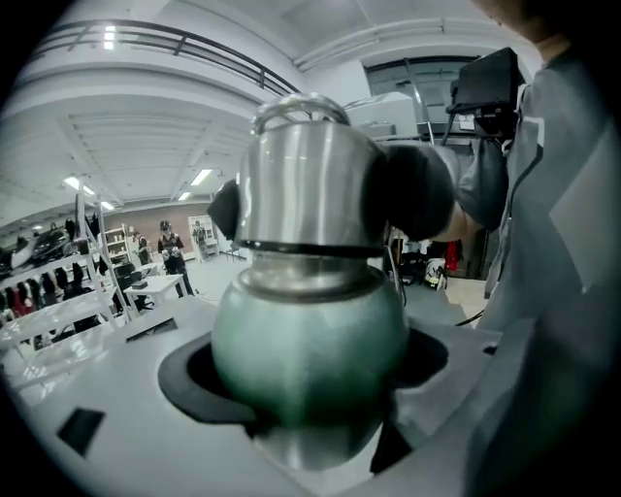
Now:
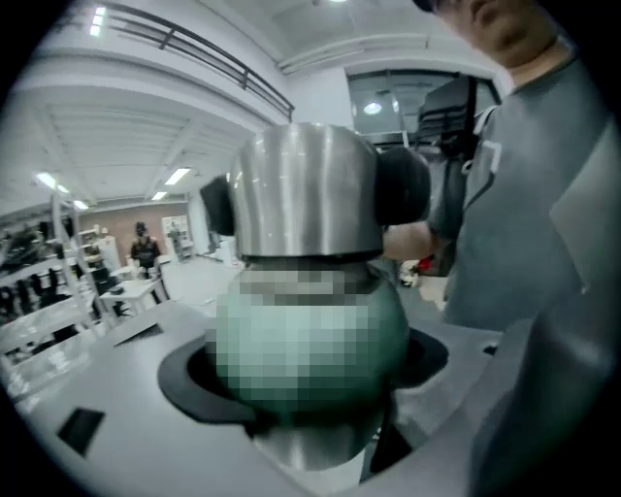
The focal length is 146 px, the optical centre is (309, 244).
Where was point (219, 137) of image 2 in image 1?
[240, 137]
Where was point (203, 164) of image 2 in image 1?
[225, 164]
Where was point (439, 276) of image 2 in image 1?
[465, 278]
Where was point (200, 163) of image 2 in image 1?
[223, 163]
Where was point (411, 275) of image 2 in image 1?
[437, 276]
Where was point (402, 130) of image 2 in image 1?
[426, 121]
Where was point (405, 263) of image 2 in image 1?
[431, 263]
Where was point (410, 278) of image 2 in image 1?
[436, 279]
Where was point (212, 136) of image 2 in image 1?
[232, 136]
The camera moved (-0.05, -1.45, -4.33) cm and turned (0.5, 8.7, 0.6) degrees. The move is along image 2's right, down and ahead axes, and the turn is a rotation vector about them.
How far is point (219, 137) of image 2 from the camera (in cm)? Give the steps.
Match in image 1: (240, 137)
Lens distortion: too large to triangulate
Depth by eye ≈ 194.5 cm
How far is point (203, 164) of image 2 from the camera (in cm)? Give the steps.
Match in image 1: (225, 164)
Lens distortion: too large to triangulate
Depth by eye ≈ 282.9 cm
